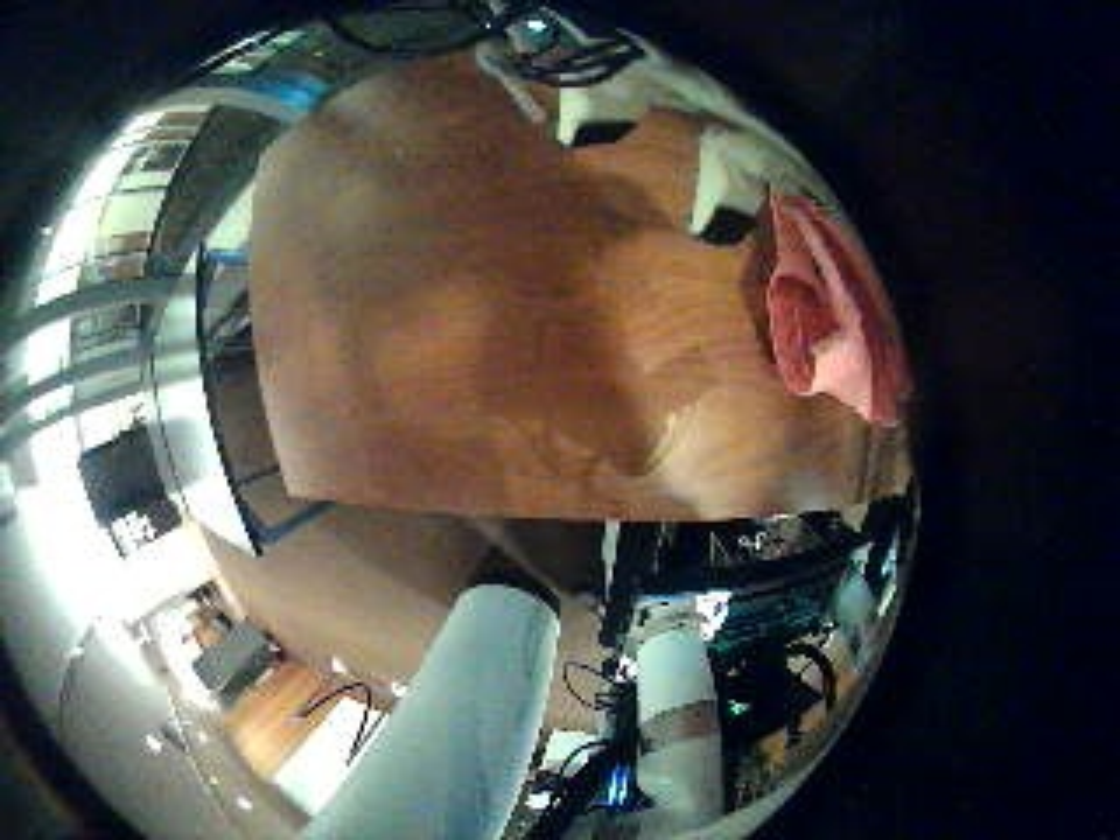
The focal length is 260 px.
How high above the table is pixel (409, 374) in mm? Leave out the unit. 0
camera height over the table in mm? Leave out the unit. 198
